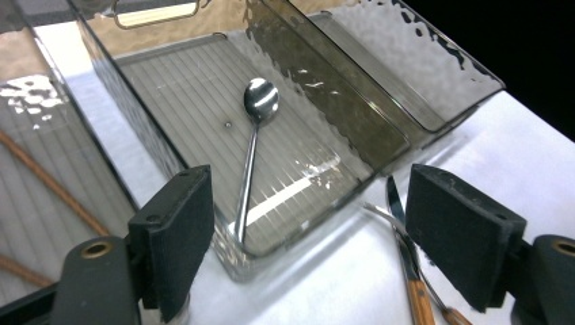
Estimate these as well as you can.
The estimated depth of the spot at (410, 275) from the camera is 24.3 centimetres.
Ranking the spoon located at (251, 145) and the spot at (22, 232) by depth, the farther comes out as the spoon located at (251, 145).
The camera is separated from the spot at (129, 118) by 24.7 centimetres.
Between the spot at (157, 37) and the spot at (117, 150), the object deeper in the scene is the spot at (157, 37).
